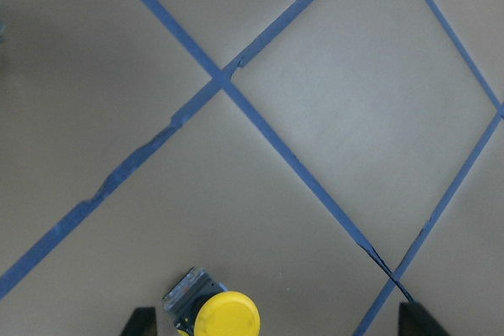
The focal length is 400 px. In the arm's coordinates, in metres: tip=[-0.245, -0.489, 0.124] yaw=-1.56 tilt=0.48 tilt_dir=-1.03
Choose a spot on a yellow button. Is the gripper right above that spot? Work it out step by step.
Yellow button: at (227, 325)
Spot straight below the gripper: (188, 276)
Gap right in the picture ≈ 0.005 m
Gap up in the picture ≈ -0.019 m
Picture right, in the arm's axes = (cos(yaw), sin(yaw)) = (cos(-1.56), sin(-1.56)) = (0.011, -1.000)
Picture up, in the arm's axes = (-sin(yaw), cos(yaw)) = (1.000, 0.011)
Move = gap right · picture right + gap up · picture up = 0.005 · (0.011, -1.000) + (-0.019) · (1.000, 0.011) = (-0.019, -0.005) m
Goal = tip + move = (-0.245, -0.489) + (-0.019, -0.005) = (-0.264, -0.494) m
Distance to move = √((-0.019)² + (-0.005)²) = 0.01965 m
Lined up (within 0.02 m)? 0.01965 < 0.02, so yes
